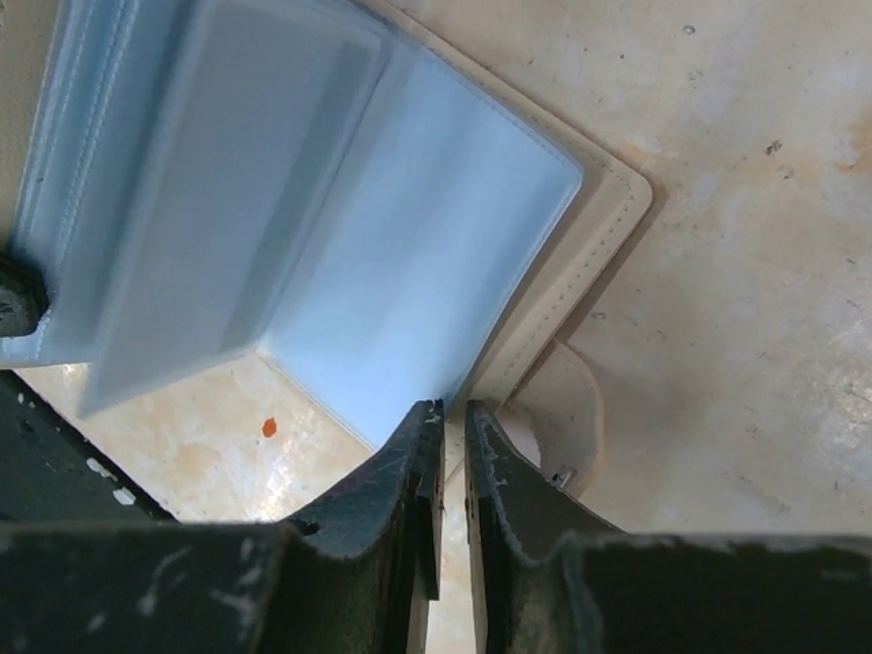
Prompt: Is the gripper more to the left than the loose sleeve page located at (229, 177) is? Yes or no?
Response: no

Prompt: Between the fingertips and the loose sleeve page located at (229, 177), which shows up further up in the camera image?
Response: In the camera image, the loose sleeve page located at (229, 177) appears further up.

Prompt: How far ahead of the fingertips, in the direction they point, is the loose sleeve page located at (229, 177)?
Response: Estimated 2.5 centimeters.

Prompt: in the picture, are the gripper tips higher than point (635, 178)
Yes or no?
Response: No.

